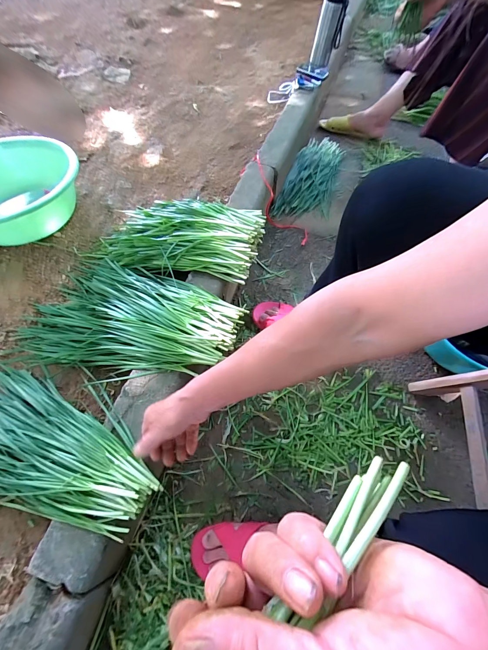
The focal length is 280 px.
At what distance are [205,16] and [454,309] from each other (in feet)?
6.392

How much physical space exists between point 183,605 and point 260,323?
0.630 metres

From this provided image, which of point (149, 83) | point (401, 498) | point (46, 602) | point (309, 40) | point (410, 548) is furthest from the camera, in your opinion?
point (309, 40)

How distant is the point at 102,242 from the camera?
71.0 centimetres

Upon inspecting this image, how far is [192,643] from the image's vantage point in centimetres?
9.8

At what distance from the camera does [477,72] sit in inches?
24.03

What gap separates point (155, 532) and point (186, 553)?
67mm

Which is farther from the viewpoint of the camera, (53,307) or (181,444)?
(53,307)

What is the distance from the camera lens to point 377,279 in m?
0.231

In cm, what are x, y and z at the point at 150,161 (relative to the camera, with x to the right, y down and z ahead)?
(-30.2, -52.9, 90.7)

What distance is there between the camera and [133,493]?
39.2cm

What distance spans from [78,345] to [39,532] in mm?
301

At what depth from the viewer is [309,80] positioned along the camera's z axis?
3.488 feet

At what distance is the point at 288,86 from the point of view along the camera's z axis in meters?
1.156

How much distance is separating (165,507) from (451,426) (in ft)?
2.097

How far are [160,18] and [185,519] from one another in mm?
2055

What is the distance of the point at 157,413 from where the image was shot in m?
0.363

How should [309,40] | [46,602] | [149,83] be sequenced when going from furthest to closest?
[309,40], [149,83], [46,602]

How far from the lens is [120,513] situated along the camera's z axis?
15.38 inches

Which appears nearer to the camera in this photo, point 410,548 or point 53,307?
point 410,548

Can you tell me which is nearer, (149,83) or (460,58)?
(460,58)

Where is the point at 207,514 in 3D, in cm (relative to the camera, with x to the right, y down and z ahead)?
(-7.2, 36.9, 54.5)

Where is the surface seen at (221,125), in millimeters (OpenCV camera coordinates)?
(-83, -737, 1032)
